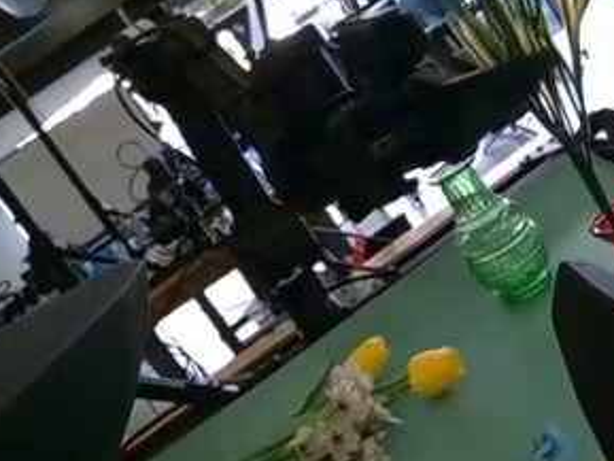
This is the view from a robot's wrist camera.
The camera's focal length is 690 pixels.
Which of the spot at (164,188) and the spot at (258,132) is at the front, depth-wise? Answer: spot at (258,132)
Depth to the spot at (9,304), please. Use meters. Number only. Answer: 2.10
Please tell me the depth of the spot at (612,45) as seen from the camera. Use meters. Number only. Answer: 3.86
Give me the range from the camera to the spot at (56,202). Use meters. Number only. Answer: 3.42
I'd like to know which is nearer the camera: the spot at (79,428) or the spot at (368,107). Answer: spot at (79,428)
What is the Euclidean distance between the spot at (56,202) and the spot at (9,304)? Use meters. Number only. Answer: 1.41
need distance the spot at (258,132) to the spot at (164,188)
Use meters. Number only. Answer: 1.48
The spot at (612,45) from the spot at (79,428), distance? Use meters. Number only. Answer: 4.30
